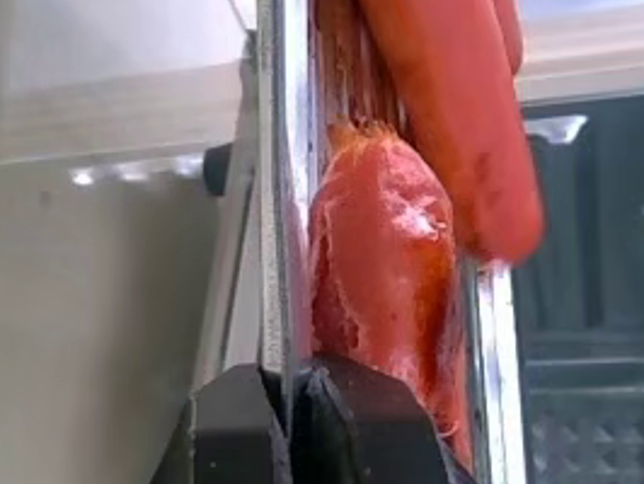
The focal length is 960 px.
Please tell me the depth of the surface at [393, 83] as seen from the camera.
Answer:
Roughly 13.8 cm
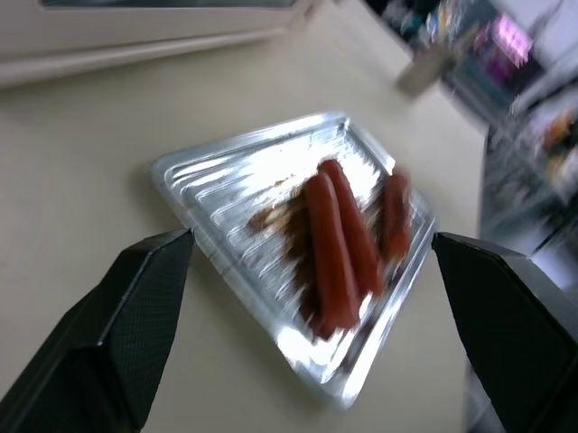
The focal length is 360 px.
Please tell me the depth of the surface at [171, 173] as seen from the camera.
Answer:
Roughly 17.2 cm
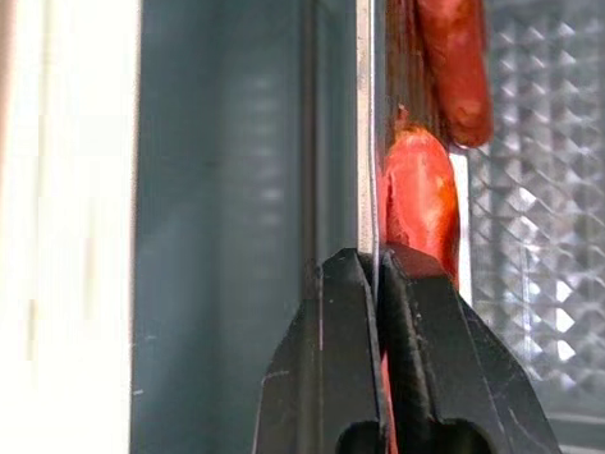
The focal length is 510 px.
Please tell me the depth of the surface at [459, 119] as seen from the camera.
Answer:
Roughly 16.9 cm
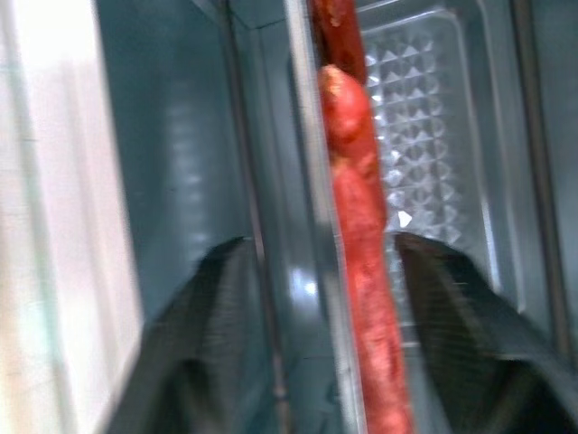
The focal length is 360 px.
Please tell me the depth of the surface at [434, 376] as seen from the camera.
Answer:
Roughly 7.8 cm
